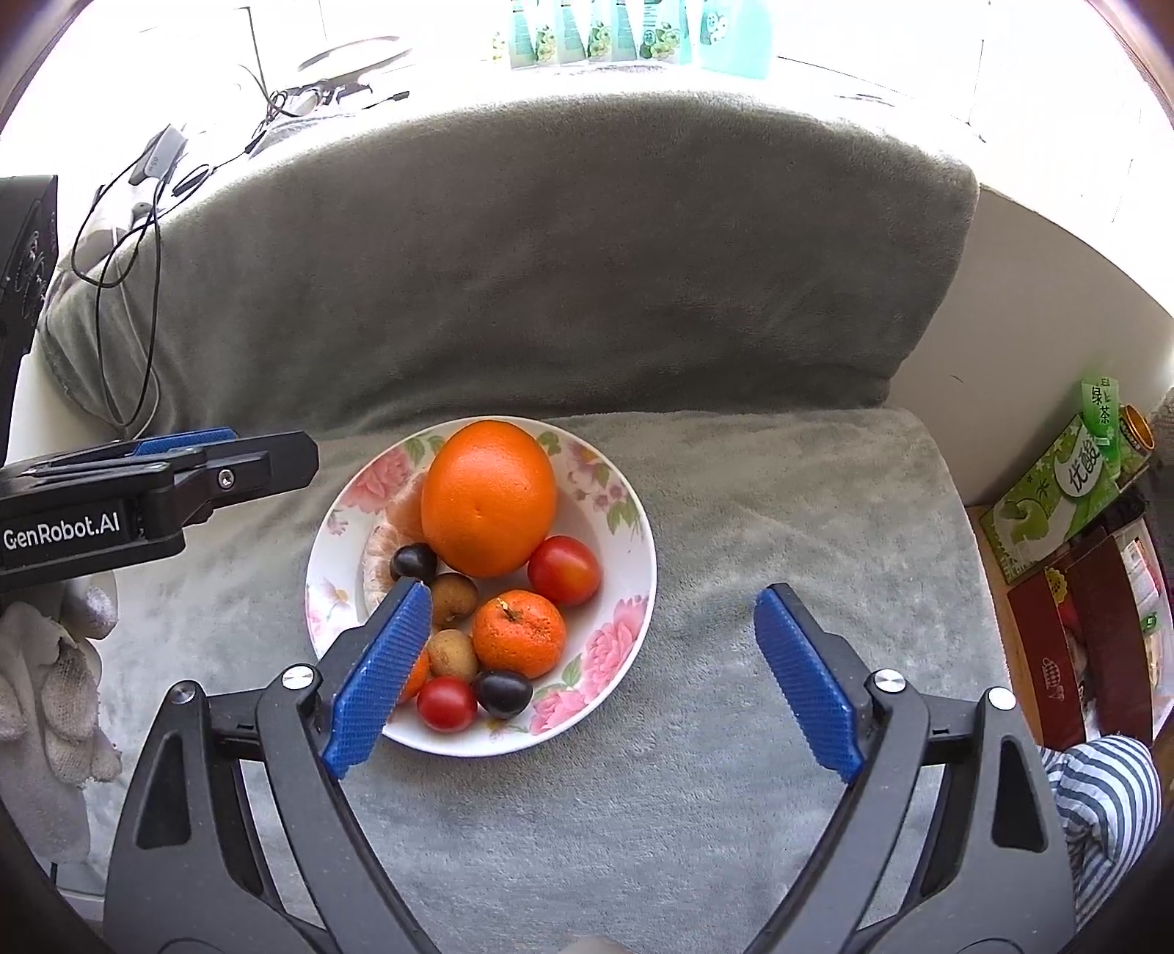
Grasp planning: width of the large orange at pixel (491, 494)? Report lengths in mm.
63 mm

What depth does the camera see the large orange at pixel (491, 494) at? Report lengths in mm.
190 mm

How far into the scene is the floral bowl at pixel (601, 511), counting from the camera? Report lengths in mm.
228 mm

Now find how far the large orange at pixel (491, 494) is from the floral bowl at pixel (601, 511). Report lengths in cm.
6.2 cm

